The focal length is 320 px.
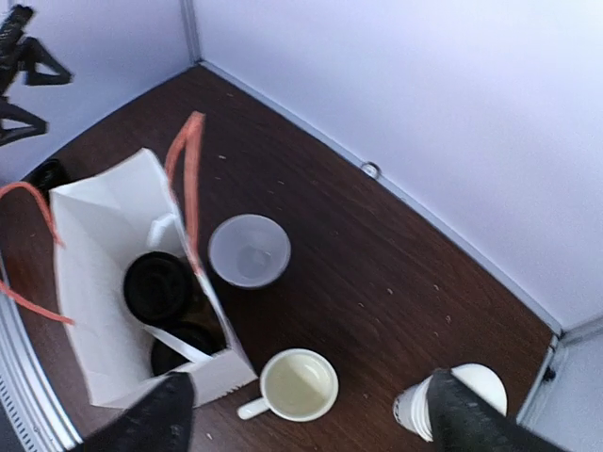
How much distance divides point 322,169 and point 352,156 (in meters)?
0.081

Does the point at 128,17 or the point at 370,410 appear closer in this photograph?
the point at 370,410

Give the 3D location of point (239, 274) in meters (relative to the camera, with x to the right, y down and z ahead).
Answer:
(-0.104, 0.079, 0.489)

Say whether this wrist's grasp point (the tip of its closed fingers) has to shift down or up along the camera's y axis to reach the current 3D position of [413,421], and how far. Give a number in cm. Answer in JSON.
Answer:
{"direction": "down", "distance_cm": 17.3}

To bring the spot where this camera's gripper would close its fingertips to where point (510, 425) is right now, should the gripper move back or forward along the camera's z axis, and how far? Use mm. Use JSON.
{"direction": "back", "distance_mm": 37}

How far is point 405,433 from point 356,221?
0.365m

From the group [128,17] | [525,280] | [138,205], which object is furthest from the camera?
[128,17]

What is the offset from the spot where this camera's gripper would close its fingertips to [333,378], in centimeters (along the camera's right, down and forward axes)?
(3.1, 13.0, 26.0)

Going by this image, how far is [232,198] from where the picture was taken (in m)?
0.575

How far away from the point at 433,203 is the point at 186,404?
1.900 ft

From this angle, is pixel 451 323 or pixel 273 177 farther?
pixel 273 177

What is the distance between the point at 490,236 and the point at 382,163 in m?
0.256

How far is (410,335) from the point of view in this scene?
0.465m

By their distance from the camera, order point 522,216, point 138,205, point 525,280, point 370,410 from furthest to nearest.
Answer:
point 525,280 → point 522,216 → point 370,410 → point 138,205

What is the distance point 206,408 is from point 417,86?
578 mm

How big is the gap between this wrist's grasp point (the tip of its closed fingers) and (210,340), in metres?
0.260

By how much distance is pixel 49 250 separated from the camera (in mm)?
487

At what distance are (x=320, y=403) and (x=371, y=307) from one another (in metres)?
0.182

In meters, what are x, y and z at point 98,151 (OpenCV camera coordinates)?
(-0.481, -0.168, 0.621)

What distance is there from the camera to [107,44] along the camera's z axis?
60.4cm

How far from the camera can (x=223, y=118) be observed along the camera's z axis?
0.686m

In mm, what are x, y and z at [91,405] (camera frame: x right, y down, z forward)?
(-333, 282, 364)

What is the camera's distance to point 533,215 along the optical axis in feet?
1.397

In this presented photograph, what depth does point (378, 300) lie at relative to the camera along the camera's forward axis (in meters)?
0.492

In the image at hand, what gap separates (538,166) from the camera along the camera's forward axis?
37.5cm

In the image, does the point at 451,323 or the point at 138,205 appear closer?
the point at 138,205

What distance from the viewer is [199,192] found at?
0.576m
